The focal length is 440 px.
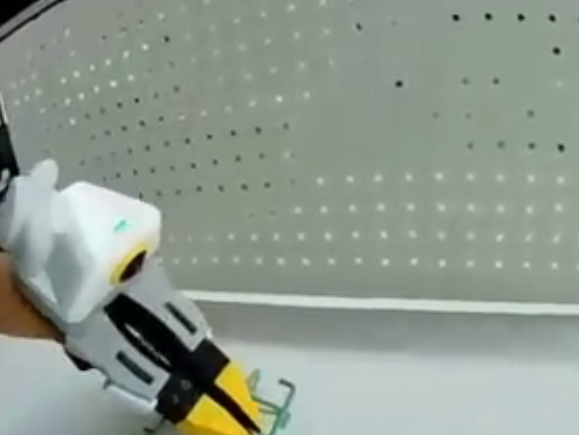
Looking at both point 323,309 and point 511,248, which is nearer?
point 511,248

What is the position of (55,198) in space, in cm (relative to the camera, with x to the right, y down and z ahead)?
(-11.4, -1.2, 19.5)

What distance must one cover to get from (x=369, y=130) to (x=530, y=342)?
0.222m

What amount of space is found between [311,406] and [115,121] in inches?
13.70

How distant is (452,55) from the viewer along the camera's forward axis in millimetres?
310

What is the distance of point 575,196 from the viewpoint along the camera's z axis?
309mm

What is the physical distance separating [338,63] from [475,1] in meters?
0.124

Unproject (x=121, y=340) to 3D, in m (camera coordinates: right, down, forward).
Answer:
(-0.097, 0.069, 0.234)

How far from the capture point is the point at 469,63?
307 millimetres

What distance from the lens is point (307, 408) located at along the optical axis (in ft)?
0.959

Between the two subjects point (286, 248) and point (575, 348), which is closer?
point (575, 348)

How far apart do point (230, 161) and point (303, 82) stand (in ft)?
0.341

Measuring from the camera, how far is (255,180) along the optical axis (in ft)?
1.344

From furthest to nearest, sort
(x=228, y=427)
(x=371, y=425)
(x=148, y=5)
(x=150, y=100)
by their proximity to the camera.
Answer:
1. (x=150, y=100)
2. (x=148, y=5)
3. (x=371, y=425)
4. (x=228, y=427)

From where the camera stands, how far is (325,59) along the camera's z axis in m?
0.347

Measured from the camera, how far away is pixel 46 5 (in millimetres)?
3697

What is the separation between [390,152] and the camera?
356mm

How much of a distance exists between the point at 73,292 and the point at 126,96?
0.292 m

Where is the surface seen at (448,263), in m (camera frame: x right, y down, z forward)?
(0.141, 0.038, 0.370)

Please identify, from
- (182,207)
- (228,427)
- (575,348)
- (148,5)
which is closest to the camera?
(228,427)

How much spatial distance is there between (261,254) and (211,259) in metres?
0.061

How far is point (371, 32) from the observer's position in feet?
1.070
